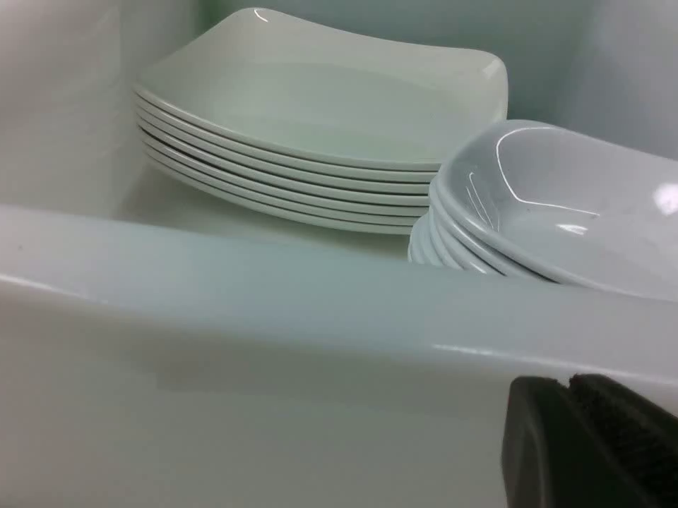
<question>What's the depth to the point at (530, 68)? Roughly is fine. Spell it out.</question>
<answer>Fifty-nine centimetres</answer>
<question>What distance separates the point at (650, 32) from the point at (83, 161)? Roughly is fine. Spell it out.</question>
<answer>Forty centimetres</answer>
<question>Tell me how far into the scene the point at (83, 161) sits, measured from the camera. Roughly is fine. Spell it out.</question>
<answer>Thirty-five centimetres</answer>
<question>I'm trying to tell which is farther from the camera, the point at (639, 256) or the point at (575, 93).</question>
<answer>The point at (575, 93)</answer>
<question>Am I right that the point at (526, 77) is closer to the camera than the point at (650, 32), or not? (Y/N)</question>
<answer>N</answer>
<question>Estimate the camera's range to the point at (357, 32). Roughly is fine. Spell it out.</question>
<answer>Fifty-seven centimetres</answer>
